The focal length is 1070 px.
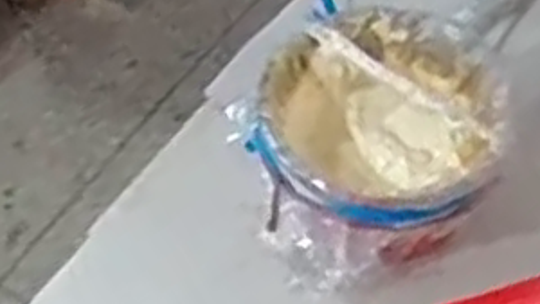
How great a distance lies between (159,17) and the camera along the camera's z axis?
205.0 cm

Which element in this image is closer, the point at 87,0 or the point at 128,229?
the point at 128,229

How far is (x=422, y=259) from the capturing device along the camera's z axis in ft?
2.54

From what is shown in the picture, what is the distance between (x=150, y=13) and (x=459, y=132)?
1.35 metres

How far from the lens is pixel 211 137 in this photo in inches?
33.61

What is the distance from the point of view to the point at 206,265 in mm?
762

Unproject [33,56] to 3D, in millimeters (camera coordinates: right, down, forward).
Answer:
(-416, -170, 1935)

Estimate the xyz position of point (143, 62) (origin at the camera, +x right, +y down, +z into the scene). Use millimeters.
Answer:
(-231, -165, 1984)

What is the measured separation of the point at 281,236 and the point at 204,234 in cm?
5.5

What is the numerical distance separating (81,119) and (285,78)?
116.7cm

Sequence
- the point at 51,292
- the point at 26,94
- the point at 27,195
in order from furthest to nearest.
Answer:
the point at 26,94 → the point at 27,195 → the point at 51,292

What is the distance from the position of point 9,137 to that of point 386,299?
3.830 feet

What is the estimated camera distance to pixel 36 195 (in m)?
1.71

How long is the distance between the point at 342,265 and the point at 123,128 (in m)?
1.20

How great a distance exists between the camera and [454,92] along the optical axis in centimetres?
82.9

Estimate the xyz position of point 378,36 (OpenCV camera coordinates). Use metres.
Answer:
(0.085, -0.090, 0.829)

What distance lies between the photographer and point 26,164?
1.76m

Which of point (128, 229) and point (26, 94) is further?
point (26, 94)

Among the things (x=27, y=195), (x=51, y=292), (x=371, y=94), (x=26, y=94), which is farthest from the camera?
(x=26, y=94)

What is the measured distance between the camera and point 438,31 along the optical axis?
82.6 centimetres

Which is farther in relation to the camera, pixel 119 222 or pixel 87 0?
pixel 87 0

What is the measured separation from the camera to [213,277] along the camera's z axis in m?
0.76

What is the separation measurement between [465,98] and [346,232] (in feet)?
0.53
